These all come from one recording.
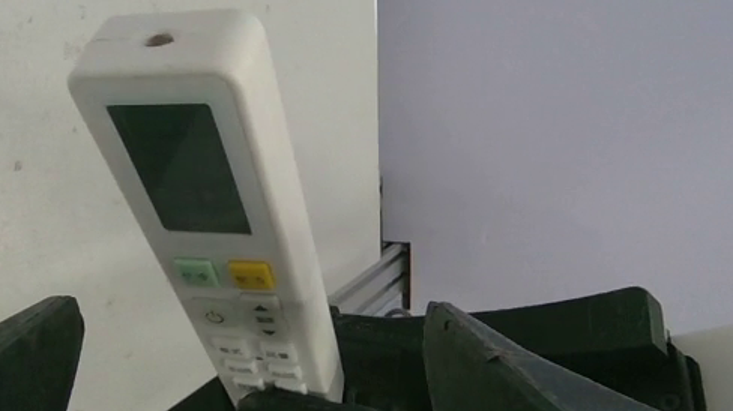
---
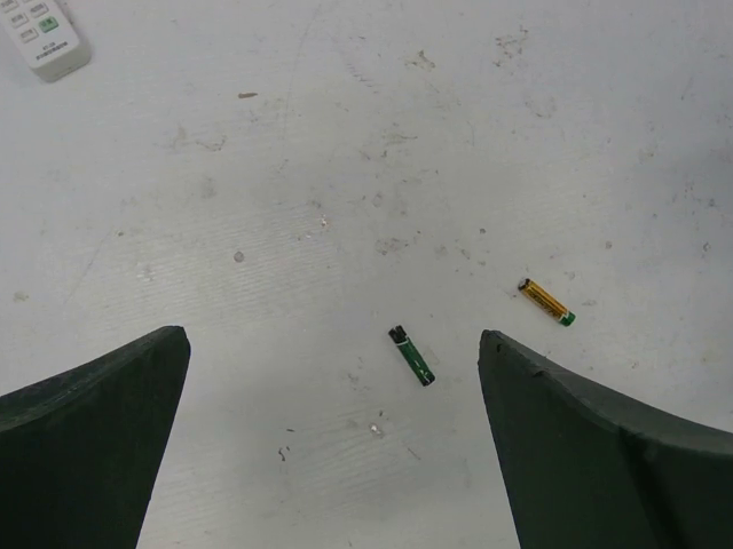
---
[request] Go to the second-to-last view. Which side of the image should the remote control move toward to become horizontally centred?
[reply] right
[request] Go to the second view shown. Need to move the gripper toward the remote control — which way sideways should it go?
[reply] left
